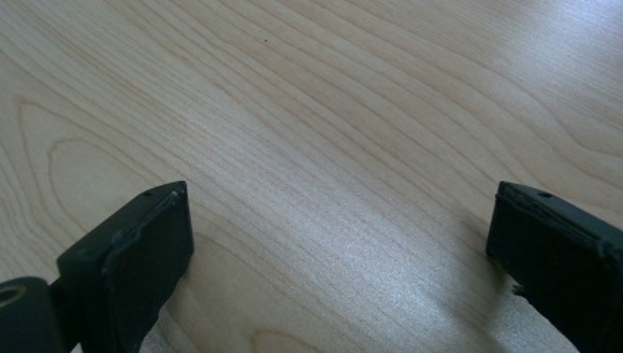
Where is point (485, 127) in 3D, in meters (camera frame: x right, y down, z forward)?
(0.065, -0.018, 0.119)

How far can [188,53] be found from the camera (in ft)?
0.450

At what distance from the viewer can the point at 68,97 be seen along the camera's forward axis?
12.7 cm

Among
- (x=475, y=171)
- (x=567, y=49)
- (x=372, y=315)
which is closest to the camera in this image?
(x=372, y=315)

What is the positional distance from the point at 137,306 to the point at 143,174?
6.0cm

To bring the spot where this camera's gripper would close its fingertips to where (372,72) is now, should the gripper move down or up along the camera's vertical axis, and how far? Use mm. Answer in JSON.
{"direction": "up", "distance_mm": 49}

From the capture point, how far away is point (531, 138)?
0.116 metres

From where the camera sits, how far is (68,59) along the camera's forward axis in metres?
0.137

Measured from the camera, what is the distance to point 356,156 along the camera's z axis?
0.372 ft

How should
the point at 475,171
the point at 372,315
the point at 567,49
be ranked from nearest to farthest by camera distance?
the point at 372,315 → the point at 475,171 → the point at 567,49

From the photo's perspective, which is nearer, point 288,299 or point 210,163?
point 288,299

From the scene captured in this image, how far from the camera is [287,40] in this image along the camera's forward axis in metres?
0.140

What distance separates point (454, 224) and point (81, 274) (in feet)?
0.319

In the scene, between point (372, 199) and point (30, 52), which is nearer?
point (372, 199)

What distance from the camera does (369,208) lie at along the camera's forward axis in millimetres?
104

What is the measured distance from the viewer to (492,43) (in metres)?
0.139

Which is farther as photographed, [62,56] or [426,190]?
[62,56]

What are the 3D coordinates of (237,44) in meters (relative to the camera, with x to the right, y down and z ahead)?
(-0.032, -0.057, 0.139)

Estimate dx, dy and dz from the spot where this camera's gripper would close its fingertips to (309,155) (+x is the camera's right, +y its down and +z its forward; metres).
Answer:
(-0.009, -0.014, 0.001)

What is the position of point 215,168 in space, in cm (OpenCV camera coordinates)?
(-3.3, -0.3, 11.1)

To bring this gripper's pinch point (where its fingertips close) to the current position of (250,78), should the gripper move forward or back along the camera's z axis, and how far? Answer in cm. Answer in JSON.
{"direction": "forward", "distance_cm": 1.8}

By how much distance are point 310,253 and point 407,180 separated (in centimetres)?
4.1

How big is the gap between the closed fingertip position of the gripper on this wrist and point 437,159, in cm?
3.8

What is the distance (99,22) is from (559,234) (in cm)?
19.0

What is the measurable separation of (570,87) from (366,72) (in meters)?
0.082

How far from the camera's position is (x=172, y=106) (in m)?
0.124

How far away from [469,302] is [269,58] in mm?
116
